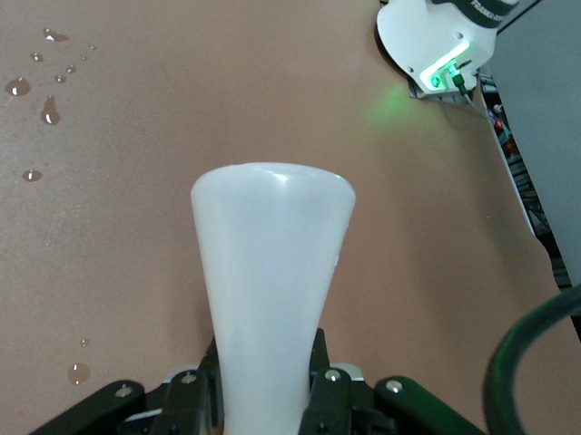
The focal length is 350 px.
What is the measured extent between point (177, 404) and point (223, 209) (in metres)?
0.067

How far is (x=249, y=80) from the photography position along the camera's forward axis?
39.9 centimetres

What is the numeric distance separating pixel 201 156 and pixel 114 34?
0.470 ft

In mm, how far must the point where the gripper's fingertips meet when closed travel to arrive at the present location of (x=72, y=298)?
179

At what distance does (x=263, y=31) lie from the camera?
43.4cm

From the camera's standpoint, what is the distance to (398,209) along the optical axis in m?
0.452

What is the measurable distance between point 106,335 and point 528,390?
52.2cm

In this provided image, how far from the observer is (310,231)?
13.3 cm

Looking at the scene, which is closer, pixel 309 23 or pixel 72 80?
pixel 72 80

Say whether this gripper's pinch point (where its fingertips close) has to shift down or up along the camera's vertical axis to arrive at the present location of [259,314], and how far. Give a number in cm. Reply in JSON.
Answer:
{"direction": "up", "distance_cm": 2.4}

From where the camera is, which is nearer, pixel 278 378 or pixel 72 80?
pixel 278 378

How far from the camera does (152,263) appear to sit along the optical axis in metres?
0.292

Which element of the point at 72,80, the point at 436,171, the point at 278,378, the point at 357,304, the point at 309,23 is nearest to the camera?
the point at 278,378

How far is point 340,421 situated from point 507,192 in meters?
0.631

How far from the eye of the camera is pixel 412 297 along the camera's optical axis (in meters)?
0.418

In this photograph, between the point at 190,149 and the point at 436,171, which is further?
the point at 436,171

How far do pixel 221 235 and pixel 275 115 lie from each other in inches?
11.58

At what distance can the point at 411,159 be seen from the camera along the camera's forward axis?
498 millimetres

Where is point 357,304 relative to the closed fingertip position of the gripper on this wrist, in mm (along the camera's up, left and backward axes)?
(-32, -80, -214)

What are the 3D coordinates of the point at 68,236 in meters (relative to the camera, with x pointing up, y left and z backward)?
(-0.014, 0.172, -0.268)

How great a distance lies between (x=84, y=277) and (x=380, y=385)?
0.242 m

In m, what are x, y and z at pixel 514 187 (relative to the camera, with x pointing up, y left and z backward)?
(0.056, -0.391, -0.614)

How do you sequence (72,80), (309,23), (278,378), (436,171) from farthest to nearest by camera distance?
(436,171)
(309,23)
(72,80)
(278,378)

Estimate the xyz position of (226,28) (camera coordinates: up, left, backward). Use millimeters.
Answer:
(222, 77, -405)

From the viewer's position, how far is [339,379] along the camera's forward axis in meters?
0.114

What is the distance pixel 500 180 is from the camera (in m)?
0.598

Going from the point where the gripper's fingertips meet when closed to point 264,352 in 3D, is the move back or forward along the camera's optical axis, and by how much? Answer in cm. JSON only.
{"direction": "back", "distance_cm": 3.6}
